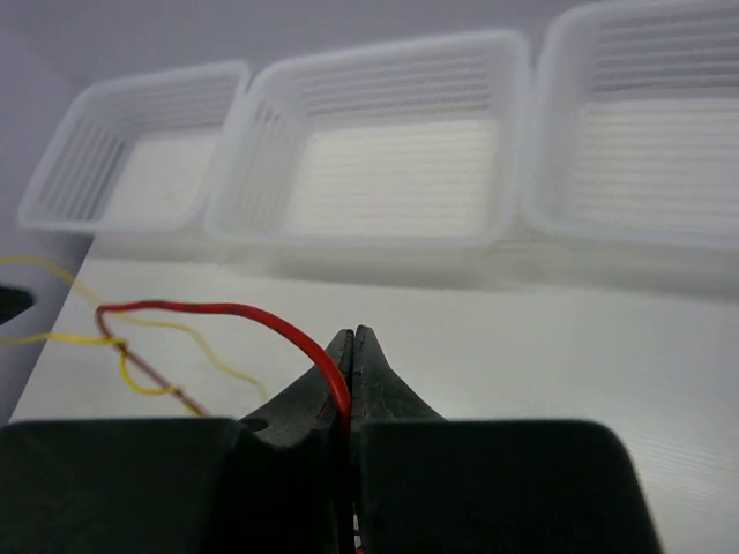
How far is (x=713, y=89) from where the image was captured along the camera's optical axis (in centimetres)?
47.4

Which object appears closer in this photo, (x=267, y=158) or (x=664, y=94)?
(x=664, y=94)

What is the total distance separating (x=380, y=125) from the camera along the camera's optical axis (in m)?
0.616

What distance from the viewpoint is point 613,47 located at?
0.467 m

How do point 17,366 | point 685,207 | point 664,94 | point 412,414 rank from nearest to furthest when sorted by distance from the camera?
1. point 412,414
2. point 685,207
3. point 664,94
4. point 17,366

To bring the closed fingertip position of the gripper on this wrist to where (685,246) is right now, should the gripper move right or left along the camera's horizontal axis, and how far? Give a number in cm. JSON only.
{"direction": "right", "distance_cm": 24.1}

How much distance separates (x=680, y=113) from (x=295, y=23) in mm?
447

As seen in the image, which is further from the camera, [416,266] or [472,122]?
[472,122]

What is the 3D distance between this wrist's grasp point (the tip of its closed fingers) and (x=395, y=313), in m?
0.364

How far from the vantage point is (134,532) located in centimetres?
2.9

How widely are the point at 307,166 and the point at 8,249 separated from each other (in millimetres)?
461

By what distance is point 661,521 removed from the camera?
1.188 feet

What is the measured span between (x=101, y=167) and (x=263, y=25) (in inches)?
15.41

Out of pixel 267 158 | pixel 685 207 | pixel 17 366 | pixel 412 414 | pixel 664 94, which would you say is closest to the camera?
pixel 412 414

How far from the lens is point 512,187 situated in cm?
40.5

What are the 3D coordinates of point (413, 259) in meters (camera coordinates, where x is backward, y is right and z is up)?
(-0.529, 0.049, 0.025)

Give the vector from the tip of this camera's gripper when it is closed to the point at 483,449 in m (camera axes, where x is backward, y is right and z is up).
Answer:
(0.116, 0.013, 0.007)

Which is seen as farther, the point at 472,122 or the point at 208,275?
the point at 208,275

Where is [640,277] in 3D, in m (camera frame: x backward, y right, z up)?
(-0.440, 0.261, 0.003)

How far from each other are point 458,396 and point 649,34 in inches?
16.00

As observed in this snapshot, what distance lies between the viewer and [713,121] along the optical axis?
1.546 ft

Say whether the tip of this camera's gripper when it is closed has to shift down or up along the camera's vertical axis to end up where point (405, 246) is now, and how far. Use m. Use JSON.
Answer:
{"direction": "up", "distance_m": 0.051}

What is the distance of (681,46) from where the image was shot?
449mm

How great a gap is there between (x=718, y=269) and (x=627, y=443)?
0.605 feet

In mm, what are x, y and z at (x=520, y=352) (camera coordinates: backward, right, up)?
(-451, 147, -71)

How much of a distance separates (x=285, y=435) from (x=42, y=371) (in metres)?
0.760

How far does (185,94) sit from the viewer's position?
26.34 inches
